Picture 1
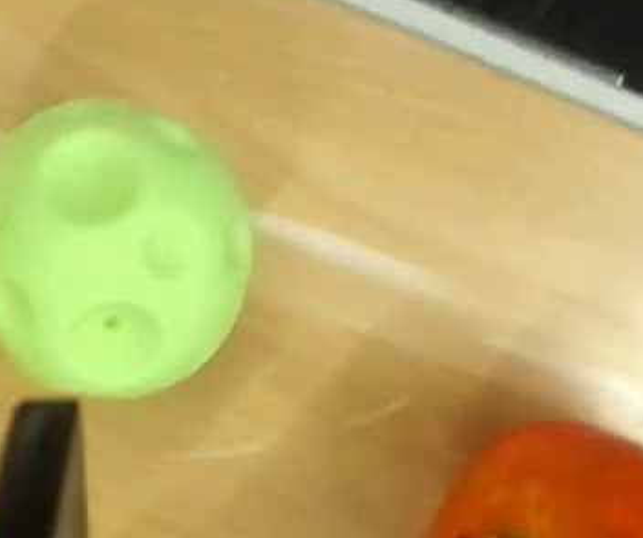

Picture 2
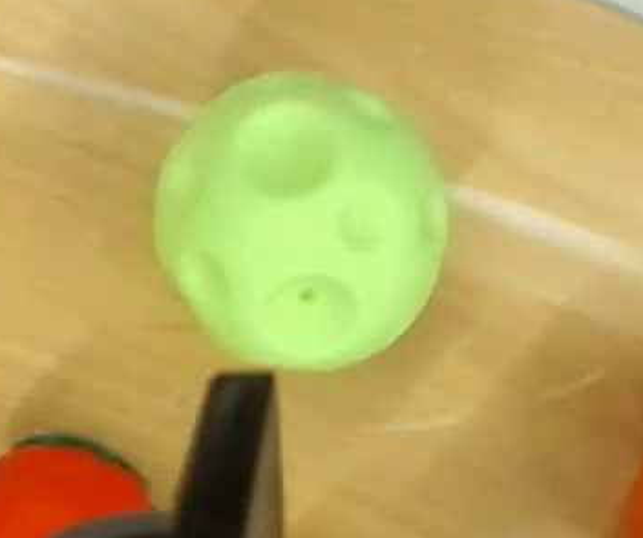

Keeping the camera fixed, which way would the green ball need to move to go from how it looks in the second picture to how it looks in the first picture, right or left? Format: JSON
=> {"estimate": "left"}
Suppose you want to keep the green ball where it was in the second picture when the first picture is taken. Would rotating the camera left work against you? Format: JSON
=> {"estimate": "no"}
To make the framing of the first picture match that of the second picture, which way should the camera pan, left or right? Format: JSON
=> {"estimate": "left"}
